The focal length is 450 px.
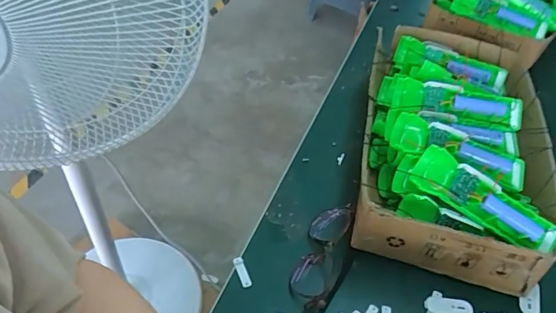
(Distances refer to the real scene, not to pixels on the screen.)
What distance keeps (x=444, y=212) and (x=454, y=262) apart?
0.061 metres

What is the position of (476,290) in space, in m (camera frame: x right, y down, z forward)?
(0.222, 0.150, 0.500)

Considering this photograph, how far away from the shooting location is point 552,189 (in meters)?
0.496

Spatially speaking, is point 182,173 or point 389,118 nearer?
point 389,118

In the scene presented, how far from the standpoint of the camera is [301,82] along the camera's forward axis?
1.911 metres

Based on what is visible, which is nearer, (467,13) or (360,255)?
(360,255)

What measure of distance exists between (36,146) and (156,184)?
1013mm

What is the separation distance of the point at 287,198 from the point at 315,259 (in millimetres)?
97

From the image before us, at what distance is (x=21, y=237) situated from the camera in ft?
0.926

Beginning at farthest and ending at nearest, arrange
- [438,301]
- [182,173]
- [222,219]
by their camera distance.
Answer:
[182,173] > [222,219] > [438,301]

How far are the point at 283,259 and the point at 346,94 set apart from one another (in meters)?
0.343

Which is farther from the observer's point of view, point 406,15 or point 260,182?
point 260,182

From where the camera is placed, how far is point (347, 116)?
2.313 ft

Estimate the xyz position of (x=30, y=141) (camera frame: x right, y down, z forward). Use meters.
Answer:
(-0.287, -0.017, 0.527)

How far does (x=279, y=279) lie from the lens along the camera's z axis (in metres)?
0.495

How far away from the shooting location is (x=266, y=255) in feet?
1.692

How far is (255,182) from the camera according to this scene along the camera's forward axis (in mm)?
1515

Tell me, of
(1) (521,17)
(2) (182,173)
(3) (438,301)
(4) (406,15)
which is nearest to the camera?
(3) (438,301)

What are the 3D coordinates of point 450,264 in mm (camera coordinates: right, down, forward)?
(191, 119, 494)

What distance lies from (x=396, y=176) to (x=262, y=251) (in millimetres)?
178

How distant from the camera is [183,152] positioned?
5.211 ft

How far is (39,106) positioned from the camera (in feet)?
1.735

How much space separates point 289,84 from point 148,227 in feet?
3.042
